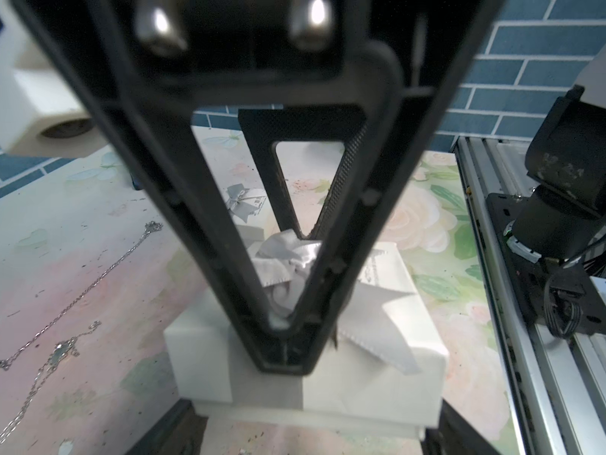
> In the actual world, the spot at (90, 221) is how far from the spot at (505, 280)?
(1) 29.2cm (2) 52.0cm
2
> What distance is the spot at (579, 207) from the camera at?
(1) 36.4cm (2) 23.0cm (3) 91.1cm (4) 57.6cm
2
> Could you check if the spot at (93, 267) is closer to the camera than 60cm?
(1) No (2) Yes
2
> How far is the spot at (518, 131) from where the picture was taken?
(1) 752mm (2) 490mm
2
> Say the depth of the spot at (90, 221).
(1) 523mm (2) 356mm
2
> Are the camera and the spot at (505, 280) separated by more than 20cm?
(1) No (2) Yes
2
